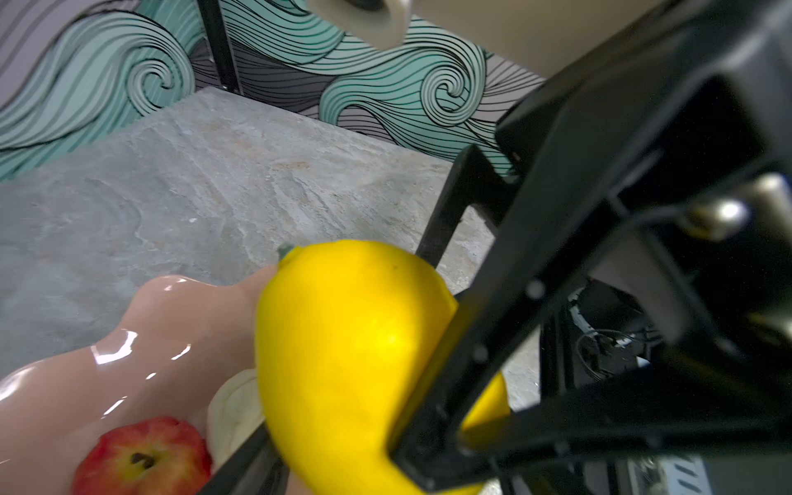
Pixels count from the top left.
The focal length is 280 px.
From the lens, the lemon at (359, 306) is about 6.0 cm away.
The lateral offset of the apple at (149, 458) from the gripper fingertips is 13.8 cm left.
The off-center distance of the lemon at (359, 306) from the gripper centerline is 0.6 cm left.
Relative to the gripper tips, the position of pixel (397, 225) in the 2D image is higher.
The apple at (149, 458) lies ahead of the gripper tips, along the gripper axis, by 3.4 cm.
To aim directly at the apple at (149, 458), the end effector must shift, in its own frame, down.
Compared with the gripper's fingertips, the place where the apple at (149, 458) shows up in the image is lower.
